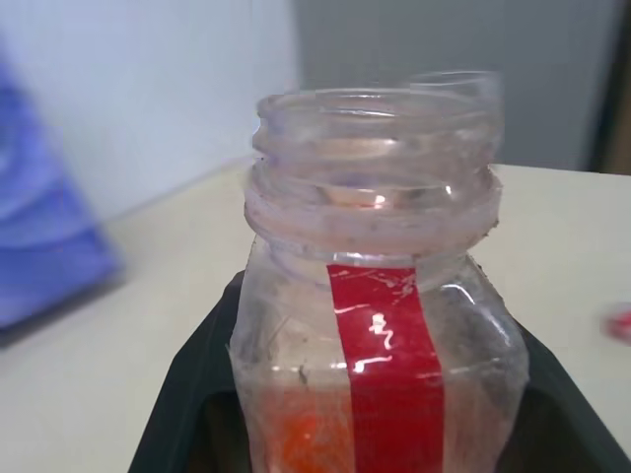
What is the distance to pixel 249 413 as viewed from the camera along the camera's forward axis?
60mm

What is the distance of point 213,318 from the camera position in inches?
2.83

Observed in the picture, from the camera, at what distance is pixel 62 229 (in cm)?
37.8

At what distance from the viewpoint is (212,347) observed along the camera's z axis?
2.62 inches

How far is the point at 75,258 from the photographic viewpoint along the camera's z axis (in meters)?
0.38
